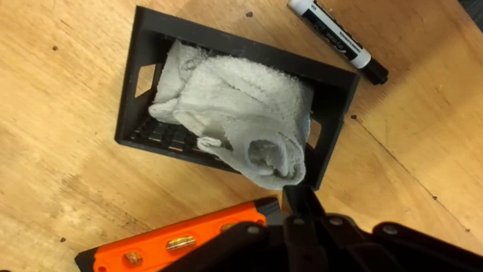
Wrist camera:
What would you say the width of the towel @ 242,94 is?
2.4 in
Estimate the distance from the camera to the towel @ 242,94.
7.7 in
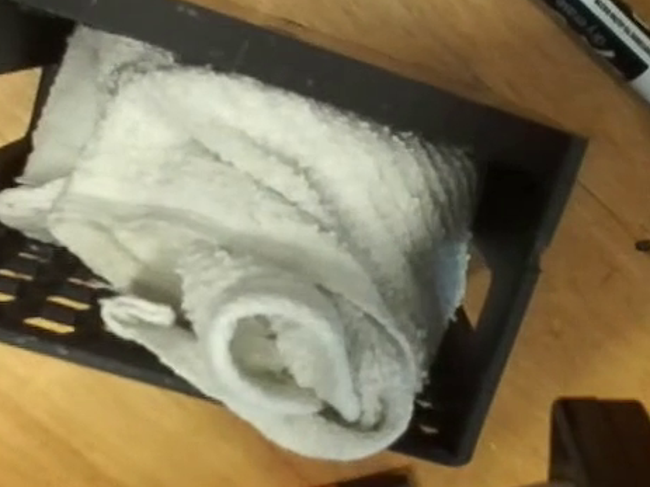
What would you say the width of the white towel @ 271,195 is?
2.4 in
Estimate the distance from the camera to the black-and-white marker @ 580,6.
12.5 in
